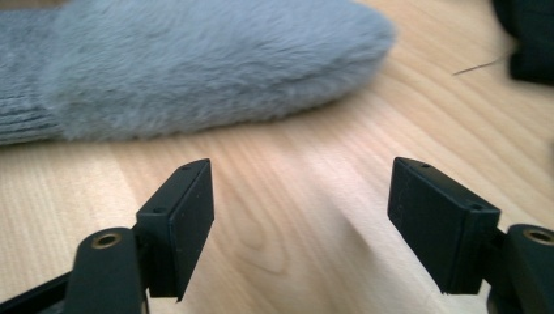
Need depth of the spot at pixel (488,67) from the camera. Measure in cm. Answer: 16.6
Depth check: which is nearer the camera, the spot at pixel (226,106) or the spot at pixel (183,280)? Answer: spot at pixel (183,280)
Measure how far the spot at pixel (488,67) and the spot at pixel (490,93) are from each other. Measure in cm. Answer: 2.1
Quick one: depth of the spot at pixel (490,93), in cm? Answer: 15.6
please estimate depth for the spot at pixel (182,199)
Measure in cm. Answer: 7.1
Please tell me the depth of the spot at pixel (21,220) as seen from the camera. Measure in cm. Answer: 12.4
